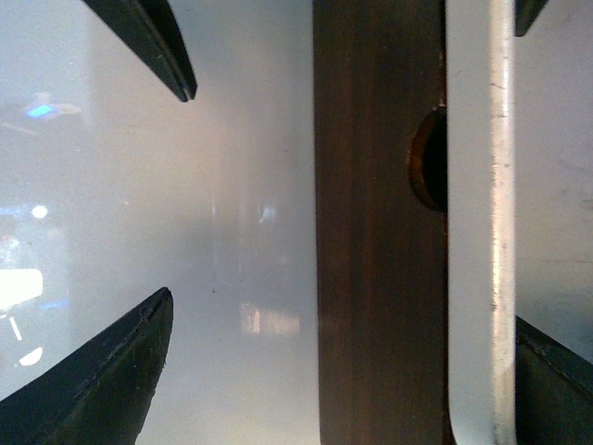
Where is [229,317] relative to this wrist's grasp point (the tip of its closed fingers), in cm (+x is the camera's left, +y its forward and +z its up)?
(4.9, 12.5, -3.3)

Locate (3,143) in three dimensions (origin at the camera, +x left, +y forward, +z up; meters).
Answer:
(0.147, 0.183, 0.042)

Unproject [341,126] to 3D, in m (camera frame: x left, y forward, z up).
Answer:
(-0.025, 0.209, 0.057)

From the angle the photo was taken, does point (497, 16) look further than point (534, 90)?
No

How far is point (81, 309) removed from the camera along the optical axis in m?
0.195

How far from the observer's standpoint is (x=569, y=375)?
0.072 metres

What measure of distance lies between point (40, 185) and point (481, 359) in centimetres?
21.1

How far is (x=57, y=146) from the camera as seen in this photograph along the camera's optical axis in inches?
7.58

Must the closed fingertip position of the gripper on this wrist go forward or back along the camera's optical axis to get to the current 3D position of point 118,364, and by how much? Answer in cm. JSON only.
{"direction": "back", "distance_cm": 2.6}

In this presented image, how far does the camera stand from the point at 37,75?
18.9 cm

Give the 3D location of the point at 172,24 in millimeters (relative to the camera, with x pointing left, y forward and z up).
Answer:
(32, 96, 53)

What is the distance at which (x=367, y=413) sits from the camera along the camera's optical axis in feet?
0.606

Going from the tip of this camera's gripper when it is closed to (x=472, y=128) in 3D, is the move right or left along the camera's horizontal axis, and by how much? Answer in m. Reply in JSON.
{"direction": "right", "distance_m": 0.031}

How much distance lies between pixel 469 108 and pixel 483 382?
0.061 metres

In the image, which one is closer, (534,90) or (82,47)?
(534,90)

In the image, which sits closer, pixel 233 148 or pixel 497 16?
pixel 497 16

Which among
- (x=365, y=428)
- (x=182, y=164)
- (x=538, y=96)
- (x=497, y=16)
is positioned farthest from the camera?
(x=182, y=164)

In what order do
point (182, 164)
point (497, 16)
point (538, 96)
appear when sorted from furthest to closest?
1. point (182, 164)
2. point (538, 96)
3. point (497, 16)

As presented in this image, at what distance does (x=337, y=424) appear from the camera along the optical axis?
0.719ft

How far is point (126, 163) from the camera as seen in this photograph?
205mm

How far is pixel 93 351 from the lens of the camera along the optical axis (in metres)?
0.075

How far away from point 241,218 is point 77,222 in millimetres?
90

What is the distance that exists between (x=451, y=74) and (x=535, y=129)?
0.034 metres

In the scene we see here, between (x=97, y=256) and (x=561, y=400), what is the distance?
205mm

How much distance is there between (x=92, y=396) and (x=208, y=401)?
170mm

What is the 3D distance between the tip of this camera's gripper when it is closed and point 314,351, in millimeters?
158

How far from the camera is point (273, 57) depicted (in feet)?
0.784
